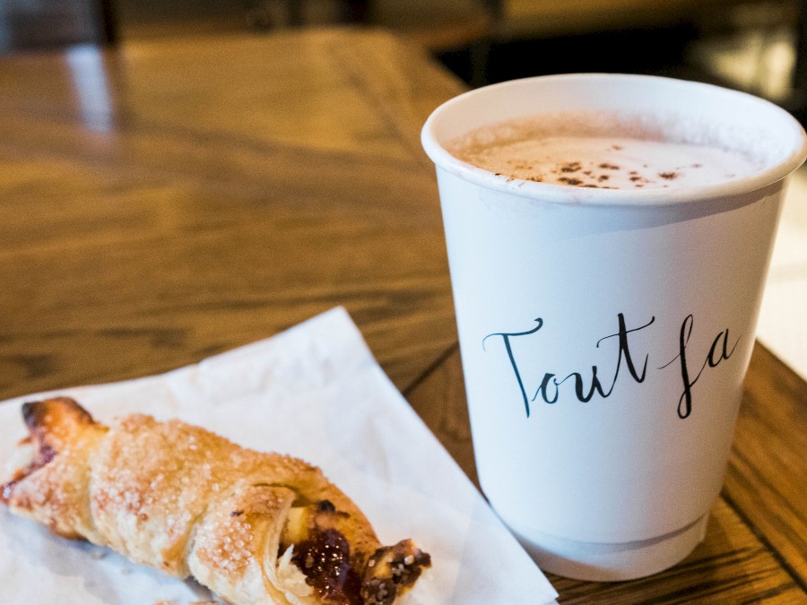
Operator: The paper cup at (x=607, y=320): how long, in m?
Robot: It's about 0.116 m long.
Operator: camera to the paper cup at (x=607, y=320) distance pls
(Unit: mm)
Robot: About 278 mm.
